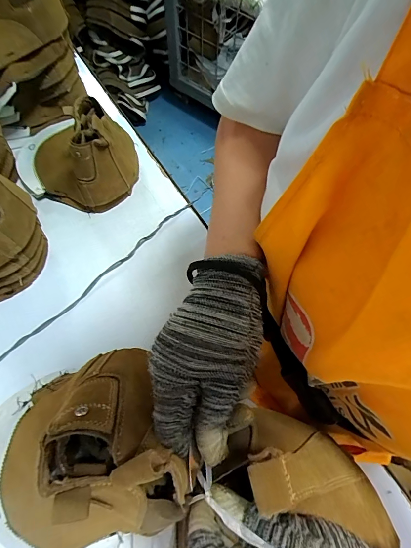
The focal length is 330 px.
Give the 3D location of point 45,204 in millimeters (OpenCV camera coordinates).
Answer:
(-316, -138, 642)

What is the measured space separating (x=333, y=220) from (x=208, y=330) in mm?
103

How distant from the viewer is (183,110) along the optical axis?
1928 mm

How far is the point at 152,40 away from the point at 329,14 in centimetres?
193.9

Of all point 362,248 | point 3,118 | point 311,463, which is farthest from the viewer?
point 3,118

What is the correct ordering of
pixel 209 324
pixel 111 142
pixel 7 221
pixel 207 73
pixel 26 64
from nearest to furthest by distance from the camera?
pixel 209 324 → pixel 7 221 → pixel 111 142 → pixel 26 64 → pixel 207 73

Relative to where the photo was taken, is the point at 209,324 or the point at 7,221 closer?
the point at 209,324

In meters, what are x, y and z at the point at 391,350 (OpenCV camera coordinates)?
(0.100, 0.041, 0.176)

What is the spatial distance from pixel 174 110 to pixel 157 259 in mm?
1608

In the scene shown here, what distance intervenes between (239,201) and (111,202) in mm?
413

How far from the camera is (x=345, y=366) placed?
0.677 ft

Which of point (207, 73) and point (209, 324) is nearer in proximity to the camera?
point (209, 324)

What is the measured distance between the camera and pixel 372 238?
0.182 meters

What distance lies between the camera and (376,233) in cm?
18.0

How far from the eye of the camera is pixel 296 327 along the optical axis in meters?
0.248

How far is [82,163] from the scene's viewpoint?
20.92 inches

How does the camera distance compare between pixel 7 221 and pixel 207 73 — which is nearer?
pixel 7 221

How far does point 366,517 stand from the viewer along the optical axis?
0.253 meters

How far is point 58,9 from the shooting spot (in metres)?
0.588

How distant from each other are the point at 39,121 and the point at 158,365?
71.1cm

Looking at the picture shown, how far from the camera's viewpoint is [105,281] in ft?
1.877

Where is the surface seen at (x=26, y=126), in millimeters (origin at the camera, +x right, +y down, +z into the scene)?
(-384, -316, 698)

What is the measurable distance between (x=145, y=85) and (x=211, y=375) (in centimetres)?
201.3
